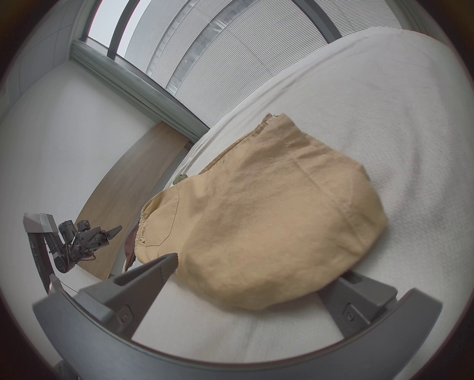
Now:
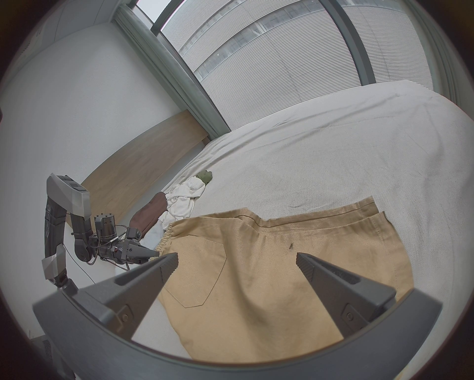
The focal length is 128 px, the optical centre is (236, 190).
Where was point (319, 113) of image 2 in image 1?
[286, 77]
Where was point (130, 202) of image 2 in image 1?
[125, 226]
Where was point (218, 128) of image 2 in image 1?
[197, 130]
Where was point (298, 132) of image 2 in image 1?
[264, 101]
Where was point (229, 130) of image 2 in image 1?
[208, 128]
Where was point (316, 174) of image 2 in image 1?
hidden
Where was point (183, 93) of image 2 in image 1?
[153, 106]
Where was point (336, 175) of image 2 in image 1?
[310, 122]
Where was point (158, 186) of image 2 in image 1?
hidden
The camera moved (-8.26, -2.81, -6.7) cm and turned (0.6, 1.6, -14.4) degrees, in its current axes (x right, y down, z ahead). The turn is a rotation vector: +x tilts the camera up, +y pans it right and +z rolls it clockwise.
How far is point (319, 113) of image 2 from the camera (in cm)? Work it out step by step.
In image 1: (286, 77)
Lens distortion: too large to triangulate
Depth ≈ 43.4 cm
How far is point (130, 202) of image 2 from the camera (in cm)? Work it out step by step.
In image 1: (125, 226)
Lens distortion: too large to triangulate
Depth ≈ 76.9 cm
